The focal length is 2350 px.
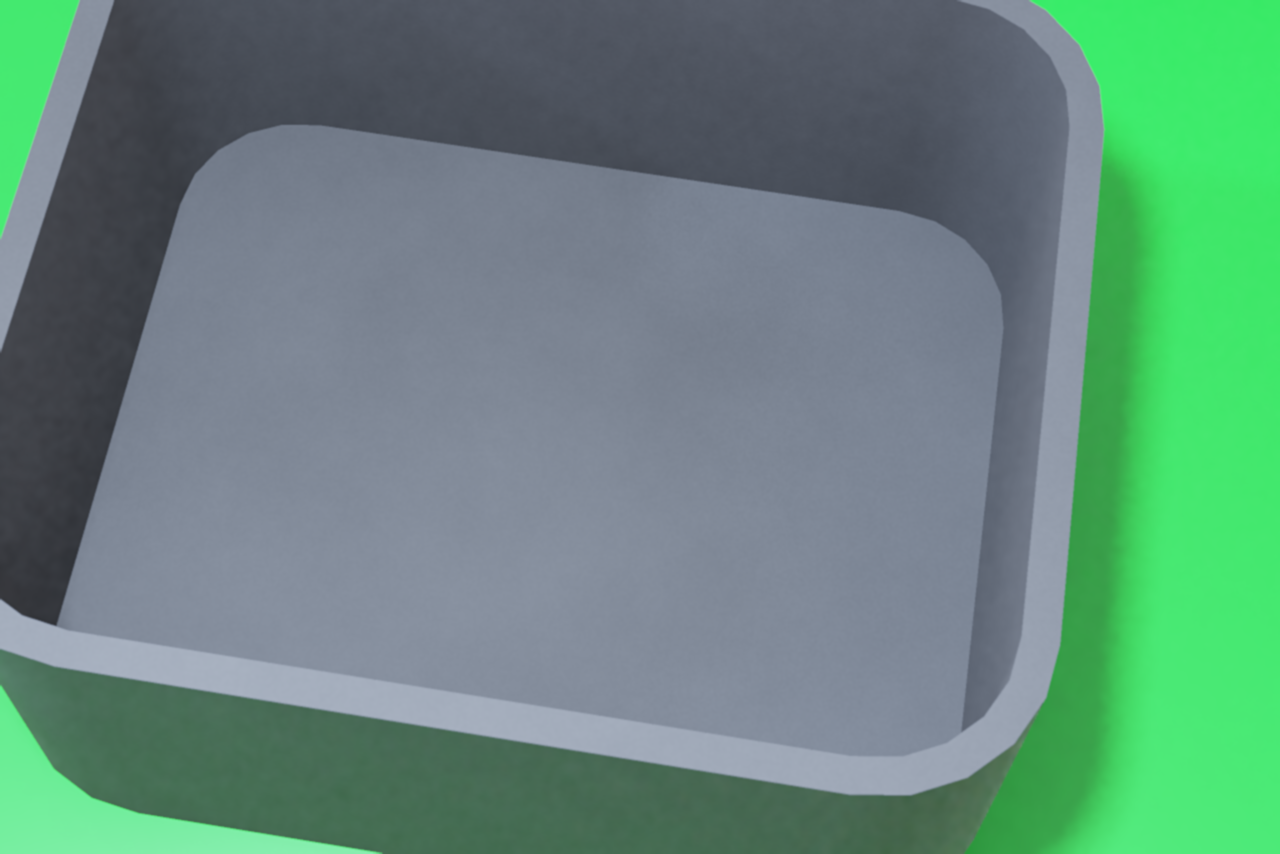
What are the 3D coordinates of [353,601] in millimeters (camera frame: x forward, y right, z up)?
(443, -54, -33)

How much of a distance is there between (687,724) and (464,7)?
14.2 centimetres

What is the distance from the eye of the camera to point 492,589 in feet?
1.46

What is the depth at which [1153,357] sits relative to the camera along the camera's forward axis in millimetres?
474

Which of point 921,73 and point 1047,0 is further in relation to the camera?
point 1047,0

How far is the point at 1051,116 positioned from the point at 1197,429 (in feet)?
0.27

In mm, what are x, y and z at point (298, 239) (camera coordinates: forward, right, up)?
(478, -70, 38)

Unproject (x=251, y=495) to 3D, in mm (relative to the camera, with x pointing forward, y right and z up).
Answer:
(453, -75, -13)

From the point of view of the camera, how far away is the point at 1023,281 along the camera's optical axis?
0.45 metres

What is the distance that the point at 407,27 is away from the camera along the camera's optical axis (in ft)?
1.49

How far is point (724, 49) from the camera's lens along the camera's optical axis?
44.5cm

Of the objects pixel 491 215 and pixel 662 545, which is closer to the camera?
pixel 662 545

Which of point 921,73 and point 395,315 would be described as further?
point 395,315

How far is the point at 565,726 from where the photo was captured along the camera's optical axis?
1.172 feet

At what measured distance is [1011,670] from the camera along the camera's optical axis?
36.5 centimetres

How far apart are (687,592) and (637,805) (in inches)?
3.02

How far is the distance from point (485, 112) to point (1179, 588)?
167 mm

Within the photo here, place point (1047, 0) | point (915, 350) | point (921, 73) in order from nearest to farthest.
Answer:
point (921, 73) < point (915, 350) < point (1047, 0)

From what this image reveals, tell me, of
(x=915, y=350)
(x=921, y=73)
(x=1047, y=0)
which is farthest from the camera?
(x=1047, y=0)

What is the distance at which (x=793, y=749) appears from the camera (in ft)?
1.17

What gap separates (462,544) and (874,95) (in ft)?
0.38

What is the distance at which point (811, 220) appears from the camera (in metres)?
0.48

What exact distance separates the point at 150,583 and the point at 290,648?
0.099ft
